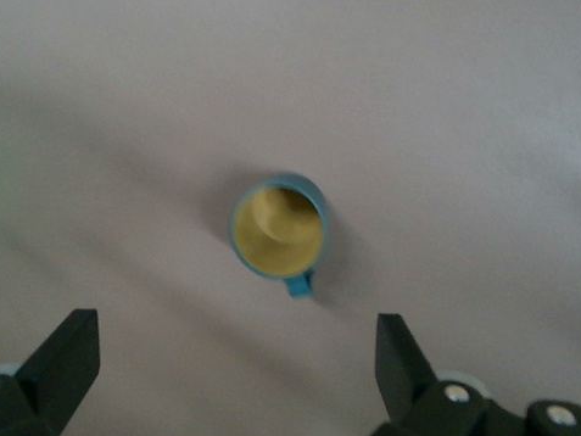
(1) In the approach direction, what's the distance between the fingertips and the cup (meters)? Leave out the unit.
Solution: 0.299
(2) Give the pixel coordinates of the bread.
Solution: no bread in view
